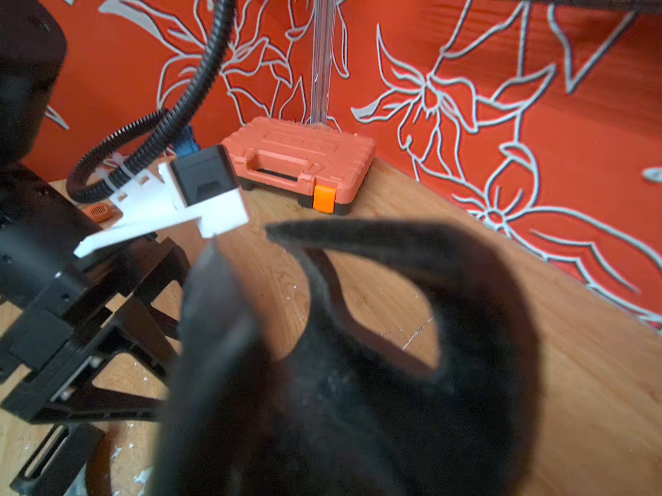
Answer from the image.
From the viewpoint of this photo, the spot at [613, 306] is 38.4 cm away.
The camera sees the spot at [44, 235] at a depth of 13.4 cm.
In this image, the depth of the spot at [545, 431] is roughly 27.2 cm.
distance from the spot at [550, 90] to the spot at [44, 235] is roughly 54.3 cm
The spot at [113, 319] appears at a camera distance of 13.4 cm.
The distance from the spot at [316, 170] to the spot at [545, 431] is 38.9 cm.
